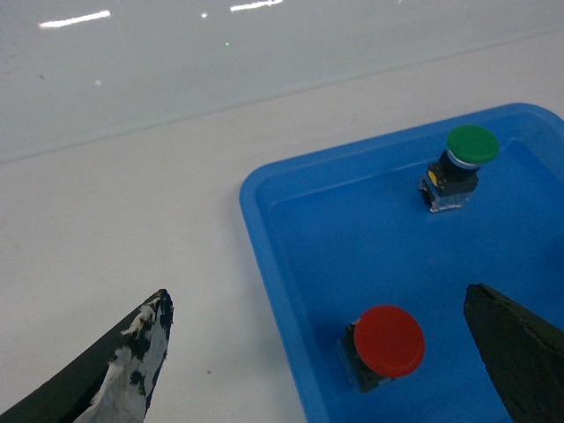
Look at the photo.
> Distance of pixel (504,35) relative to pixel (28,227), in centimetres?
Looks like 62.5 centimetres.
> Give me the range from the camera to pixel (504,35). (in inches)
I'd say 19.6 inches.
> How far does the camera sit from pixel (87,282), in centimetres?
Somewhere near 29.9 centimetres.
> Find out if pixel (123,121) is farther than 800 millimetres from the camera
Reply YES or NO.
NO.
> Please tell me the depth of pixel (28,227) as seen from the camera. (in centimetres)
Around 33.0 centimetres.
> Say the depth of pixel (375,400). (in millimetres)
Estimated at 243 millimetres.
